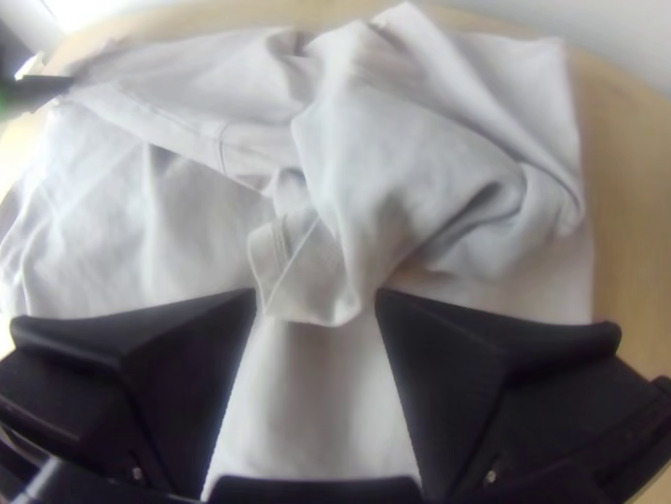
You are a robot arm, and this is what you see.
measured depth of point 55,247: 18.5 centimeters.
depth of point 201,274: 17.5 centimeters.
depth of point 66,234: 19.3 centimeters.
